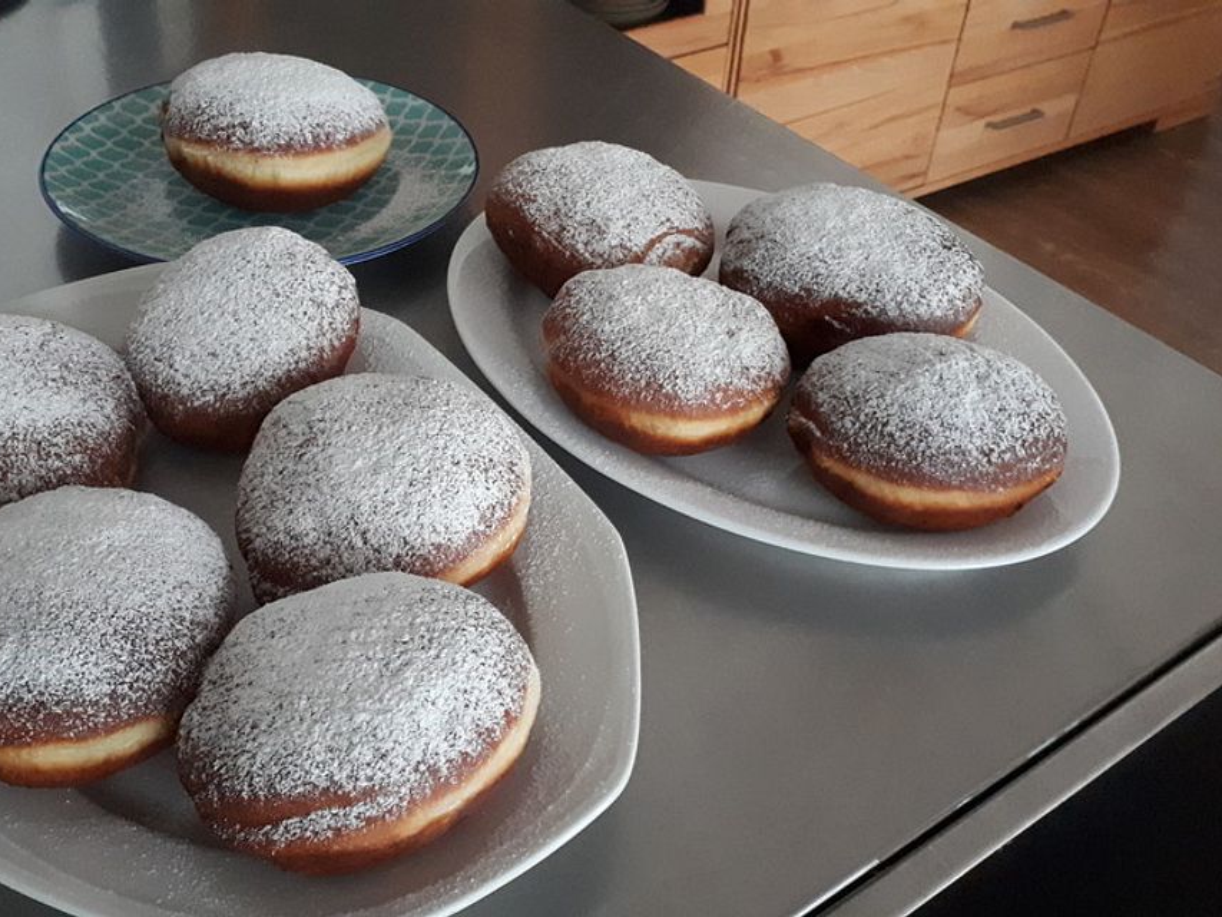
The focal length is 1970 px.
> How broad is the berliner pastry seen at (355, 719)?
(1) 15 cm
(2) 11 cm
2
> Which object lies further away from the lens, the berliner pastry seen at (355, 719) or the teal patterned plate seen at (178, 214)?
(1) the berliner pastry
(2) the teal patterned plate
2
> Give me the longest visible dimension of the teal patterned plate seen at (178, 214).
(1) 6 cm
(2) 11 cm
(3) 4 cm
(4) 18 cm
4
